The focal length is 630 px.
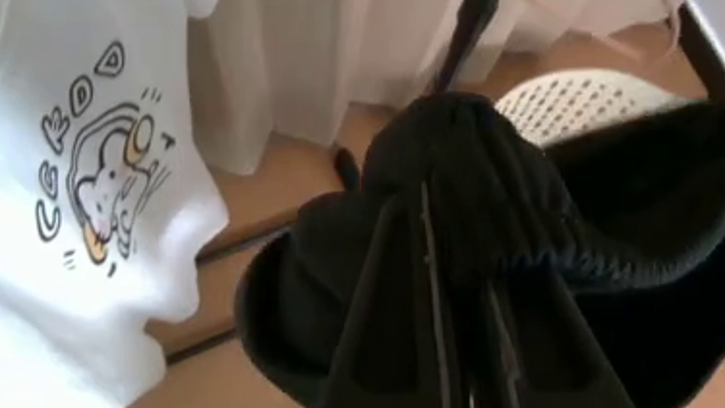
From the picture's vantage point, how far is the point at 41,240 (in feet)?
1.61

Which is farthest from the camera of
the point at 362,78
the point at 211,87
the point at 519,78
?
the point at 519,78

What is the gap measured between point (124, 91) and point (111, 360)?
0.28 metres

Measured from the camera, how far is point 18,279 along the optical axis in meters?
0.47

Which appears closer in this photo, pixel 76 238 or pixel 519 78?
pixel 76 238

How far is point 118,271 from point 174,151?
148 millimetres

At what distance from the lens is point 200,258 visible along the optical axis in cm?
131.3

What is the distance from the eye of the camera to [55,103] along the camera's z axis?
0.48m

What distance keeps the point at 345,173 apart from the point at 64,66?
92.6 cm

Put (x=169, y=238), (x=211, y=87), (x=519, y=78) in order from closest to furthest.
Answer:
1. (x=169, y=238)
2. (x=211, y=87)
3. (x=519, y=78)

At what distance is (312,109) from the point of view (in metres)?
1.24

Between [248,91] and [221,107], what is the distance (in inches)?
3.00

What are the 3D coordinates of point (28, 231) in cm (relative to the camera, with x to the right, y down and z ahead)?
(-24.1, 2.0, 47.0)

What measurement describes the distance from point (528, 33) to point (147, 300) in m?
1.03

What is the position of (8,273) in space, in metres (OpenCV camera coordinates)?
(-0.248, 0.049, 0.457)

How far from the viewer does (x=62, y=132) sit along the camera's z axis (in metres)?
0.51

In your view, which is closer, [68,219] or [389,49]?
[68,219]

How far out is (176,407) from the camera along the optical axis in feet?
3.99

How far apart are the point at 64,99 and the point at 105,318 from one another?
25.3cm

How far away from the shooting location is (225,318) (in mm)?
1274

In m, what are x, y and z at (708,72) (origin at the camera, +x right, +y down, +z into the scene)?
(0.870, -0.331, 1.545)

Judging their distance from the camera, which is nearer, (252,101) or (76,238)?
(76,238)

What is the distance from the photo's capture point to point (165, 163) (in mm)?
712
